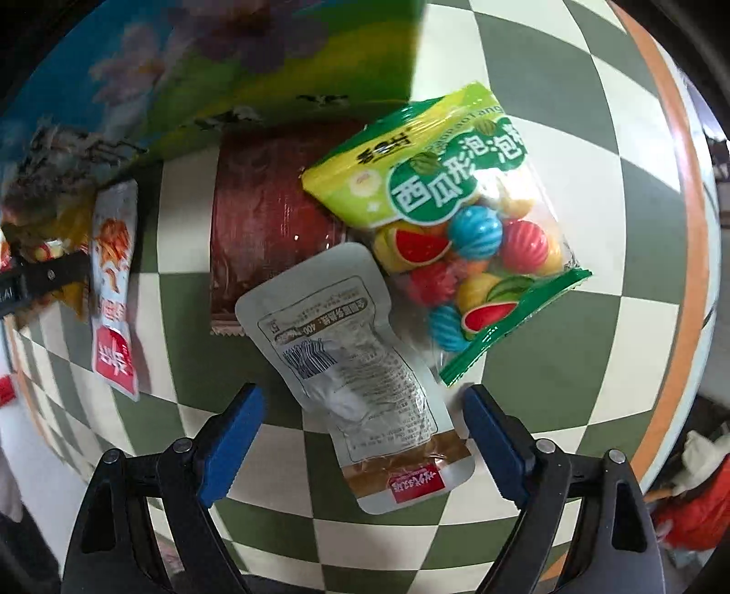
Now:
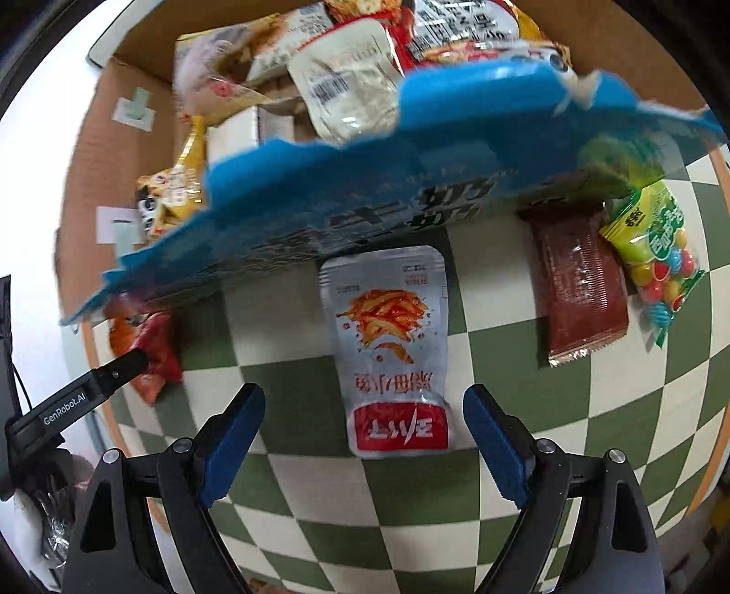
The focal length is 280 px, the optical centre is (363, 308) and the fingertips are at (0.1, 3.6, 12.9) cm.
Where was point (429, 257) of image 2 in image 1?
[133, 191]
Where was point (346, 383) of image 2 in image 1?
[90, 301]
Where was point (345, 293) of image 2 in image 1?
[97, 219]
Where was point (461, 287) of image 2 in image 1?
[159, 224]
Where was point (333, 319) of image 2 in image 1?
[92, 241]
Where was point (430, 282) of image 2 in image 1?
[132, 215]
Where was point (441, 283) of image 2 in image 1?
[133, 217]
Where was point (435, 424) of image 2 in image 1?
[126, 360]
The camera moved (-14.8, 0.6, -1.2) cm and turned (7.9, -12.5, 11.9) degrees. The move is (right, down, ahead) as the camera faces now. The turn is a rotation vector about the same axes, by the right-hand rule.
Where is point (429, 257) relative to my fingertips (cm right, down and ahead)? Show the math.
Match in image 1: (133, 191)
Lens distortion: too large to triangulate
Depth by eye ≈ 15.0 cm
Right of the camera ≈ 3.6 cm
Down from the camera ≈ -2.9 cm
Offset = (right, down, depth) - fingertips = (3.6, -2.9, 15.0) - (0.1, 3.6, 12.9) = (3.5, -6.5, 2.1) cm
Would closing now pinch that exact spot? no
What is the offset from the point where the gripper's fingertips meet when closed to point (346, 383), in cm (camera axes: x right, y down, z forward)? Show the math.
Match in image 1: (90, 301)
Lens distortion: too large to triangulate
Depth by eye ≈ 17.0 cm
Right of the camera = (x - centre x) * depth / focal length = (346 - 363) * 17.0 / 280 = -1.0 cm
Down from the camera = (y - centre y) * depth / focal length = (383 - 308) * 17.0 / 280 = 4.6 cm
Offset = (right, down, depth) - fingertips = (-1.0, 4.6, 17.0) - (0.1, 3.6, 12.9) = (-1.1, 1.0, 4.1) cm
Would closing now pinch that exact spot? no
